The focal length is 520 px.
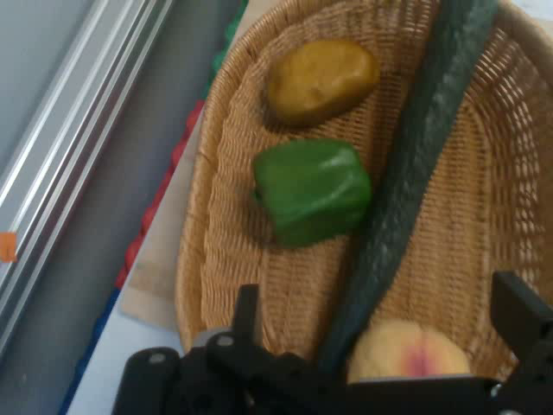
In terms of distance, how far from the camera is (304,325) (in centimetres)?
39.6

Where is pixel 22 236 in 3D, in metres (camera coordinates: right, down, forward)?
(-0.251, 0.029, 0.520)

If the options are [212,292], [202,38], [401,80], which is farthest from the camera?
[202,38]

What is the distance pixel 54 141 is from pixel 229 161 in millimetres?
244

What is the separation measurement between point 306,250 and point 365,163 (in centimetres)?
8.6

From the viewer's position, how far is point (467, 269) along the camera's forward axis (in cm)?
39.1

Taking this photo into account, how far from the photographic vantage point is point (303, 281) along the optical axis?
0.406 m

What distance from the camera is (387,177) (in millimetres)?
367

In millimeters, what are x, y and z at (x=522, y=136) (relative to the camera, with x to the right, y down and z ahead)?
(184, -53, 396)

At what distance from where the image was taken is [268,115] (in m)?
0.438

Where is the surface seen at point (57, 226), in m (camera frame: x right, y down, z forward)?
(-0.236, 0.022, 0.565)

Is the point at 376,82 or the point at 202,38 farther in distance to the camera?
the point at 202,38

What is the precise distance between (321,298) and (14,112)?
1.242ft

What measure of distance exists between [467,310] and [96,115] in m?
0.434

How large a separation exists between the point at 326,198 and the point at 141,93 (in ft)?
1.379

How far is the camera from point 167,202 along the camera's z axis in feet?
1.479

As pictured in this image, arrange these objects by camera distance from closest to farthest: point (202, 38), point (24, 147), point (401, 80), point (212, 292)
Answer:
point (212, 292), point (401, 80), point (24, 147), point (202, 38)

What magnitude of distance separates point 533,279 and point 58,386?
61.3 centimetres

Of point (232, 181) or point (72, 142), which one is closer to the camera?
point (232, 181)

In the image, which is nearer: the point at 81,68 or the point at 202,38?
the point at 81,68

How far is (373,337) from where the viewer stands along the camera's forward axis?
34.1 cm

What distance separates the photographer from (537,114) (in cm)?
38.4

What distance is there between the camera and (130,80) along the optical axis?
626 mm
